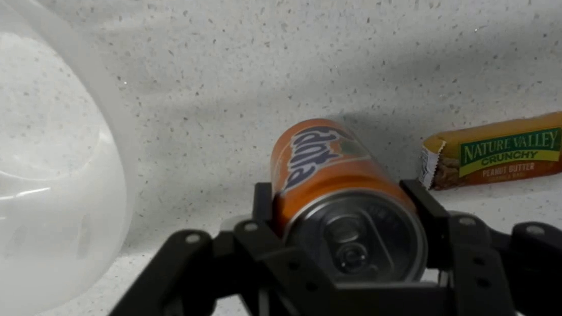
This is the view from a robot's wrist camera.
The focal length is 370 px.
Weighing the point at [143, 103] against the point at [362, 219] for camera distance, the nearer is the point at [362, 219].
Of the point at [282, 287] and the point at [201, 45], the more distant from the viewpoint is the point at [201, 45].
Comparing how far the point at [392, 250] and the point at [490, 145] are from the camera, the nearer is the point at [392, 250].
The scene depth at the point at [263, 236] is 4.7 inches.
